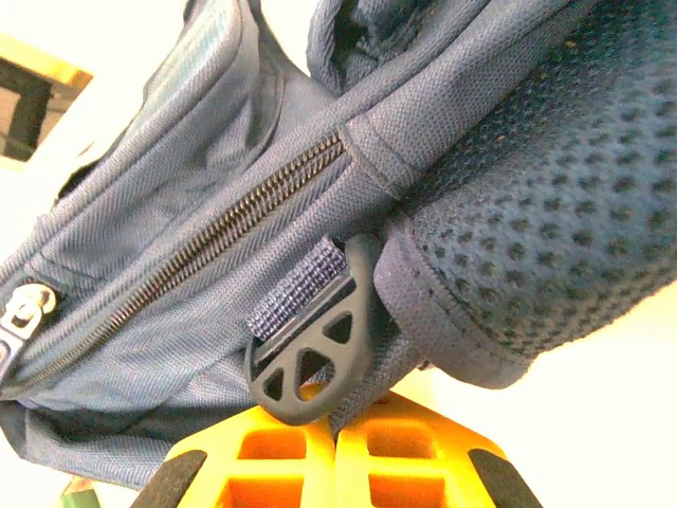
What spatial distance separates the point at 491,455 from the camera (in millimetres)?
62

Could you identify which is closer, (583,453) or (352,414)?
(352,414)

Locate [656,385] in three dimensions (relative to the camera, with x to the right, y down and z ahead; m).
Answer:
(0.104, 0.044, 0.134)

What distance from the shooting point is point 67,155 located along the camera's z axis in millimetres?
572

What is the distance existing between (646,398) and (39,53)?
2.541ft

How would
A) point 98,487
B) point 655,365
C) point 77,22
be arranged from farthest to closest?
point 77,22 > point 98,487 > point 655,365

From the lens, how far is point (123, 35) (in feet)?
1.932

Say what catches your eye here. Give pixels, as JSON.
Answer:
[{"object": "closed zipper", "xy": [212, 249]}, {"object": "black plastic buckle", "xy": [312, 354]}]

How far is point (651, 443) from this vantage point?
0.435 feet

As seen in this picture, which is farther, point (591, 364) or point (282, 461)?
point (591, 364)

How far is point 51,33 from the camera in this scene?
566mm

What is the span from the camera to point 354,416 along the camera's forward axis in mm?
72

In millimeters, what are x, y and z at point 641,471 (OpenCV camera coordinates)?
(98, 71, 133)

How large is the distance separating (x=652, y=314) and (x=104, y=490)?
1.335 feet

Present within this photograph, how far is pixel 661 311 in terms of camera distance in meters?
0.137

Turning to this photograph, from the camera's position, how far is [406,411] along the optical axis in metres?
0.076

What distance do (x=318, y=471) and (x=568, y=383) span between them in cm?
12.7

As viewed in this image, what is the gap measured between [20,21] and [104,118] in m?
0.195
